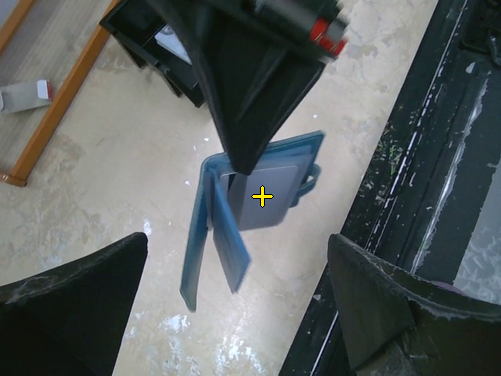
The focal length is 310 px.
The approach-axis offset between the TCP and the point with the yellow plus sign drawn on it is 2.7 in.
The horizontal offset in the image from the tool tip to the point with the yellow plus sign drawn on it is 0.6 in right.
